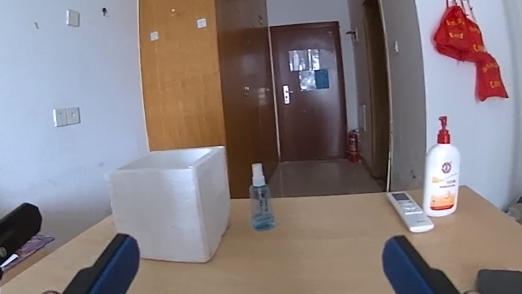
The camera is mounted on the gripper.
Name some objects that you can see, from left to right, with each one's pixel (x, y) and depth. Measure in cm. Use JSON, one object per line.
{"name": "white foam box", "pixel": [175, 204], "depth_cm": 42.6}
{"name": "clear blue spray bottle", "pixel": [262, 216], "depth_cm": 55.3}
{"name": "brown door", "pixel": [309, 84], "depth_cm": 412.9}
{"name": "red fire extinguisher", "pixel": [353, 154], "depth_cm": 397.9}
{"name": "white remote control", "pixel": [414, 217], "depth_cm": 47.7}
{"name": "white pump bottle", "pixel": [442, 170], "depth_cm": 48.2}
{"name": "red bag", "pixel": [451, 39], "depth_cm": 130.9}
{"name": "red bag", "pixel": [489, 84], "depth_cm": 132.8}

